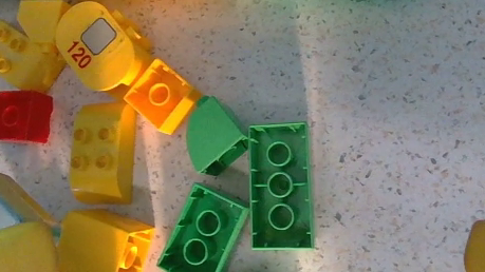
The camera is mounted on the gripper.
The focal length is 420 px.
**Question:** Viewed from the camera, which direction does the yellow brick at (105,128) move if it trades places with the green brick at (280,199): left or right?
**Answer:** Right

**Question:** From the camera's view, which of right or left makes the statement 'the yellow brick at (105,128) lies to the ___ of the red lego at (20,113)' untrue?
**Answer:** Left

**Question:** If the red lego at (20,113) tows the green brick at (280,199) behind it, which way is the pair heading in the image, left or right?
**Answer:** Left

